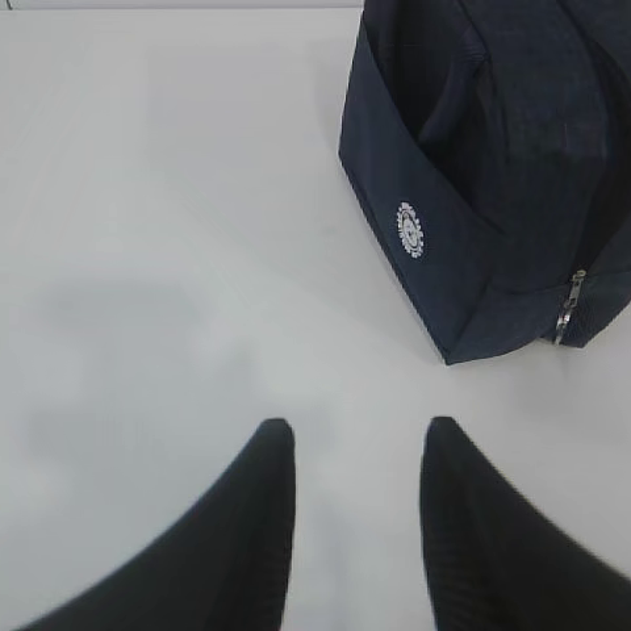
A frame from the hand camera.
(1) How far ahead, along the approach direction, is the lunch bag at pixel (x=517, y=172) from the gripper fingers?
Solution: 16 centimetres
(2) Sideways move to line up with the lunch bag at pixel (x=517, y=172), please.
Solution: right by 7 centimetres
